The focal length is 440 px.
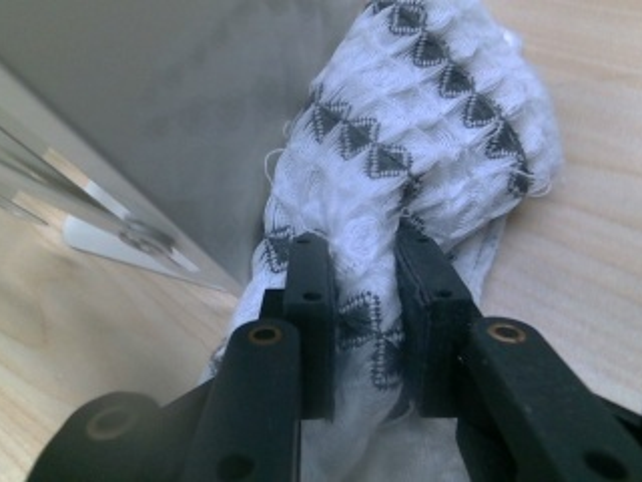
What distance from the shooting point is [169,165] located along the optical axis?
0.079 m

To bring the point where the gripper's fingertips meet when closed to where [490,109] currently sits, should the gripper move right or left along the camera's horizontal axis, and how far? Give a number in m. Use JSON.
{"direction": "right", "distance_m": 0.029}

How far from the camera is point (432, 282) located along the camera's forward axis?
0.079 m

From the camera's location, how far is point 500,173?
0.098 meters

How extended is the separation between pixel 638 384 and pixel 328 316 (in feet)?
0.270

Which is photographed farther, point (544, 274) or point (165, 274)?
point (165, 274)

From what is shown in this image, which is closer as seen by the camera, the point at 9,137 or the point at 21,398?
the point at 9,137

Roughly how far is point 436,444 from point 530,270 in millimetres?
57

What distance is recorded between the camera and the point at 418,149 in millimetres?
93

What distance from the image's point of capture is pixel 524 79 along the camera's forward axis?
0.340 ft

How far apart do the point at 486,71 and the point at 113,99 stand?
0.081 meters

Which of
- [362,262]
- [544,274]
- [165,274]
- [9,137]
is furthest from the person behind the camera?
[165,274]

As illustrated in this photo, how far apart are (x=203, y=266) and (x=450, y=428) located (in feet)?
0.217

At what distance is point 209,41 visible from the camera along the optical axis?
0.081m

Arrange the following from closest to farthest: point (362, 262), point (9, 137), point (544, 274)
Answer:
point (9, 137) → point (362, 262) → point (544, 274)

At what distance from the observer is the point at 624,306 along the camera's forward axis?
4.36 inches

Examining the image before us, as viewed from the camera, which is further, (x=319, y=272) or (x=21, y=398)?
(x=21, y=398)

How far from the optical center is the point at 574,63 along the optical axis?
145 millimetres

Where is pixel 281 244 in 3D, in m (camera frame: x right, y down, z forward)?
(-0.009, 0.001, 0.100)

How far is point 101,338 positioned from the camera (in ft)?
0.450

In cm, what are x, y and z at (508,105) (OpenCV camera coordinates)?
(4.2, -3.0, 9.8)

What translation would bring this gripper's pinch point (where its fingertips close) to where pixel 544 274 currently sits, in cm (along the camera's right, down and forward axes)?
(5.2, 0.3, 0.6)

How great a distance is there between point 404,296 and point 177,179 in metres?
0.049

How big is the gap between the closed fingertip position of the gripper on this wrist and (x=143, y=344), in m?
0.071

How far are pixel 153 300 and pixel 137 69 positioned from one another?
0.089 m

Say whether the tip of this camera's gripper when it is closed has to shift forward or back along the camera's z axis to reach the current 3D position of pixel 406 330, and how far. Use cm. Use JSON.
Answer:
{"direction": "back", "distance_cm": 2.8}

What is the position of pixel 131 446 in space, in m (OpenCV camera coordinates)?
(-0.023, 0.025, 0.053)
